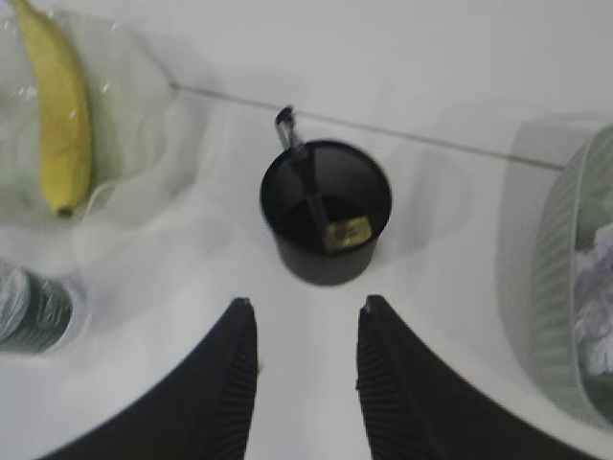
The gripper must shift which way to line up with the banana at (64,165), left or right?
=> Left
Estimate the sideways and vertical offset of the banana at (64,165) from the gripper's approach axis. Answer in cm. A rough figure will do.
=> Left by 19 centimeters; down by 5 centimeters
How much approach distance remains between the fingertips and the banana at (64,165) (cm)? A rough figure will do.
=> 27 centimeters
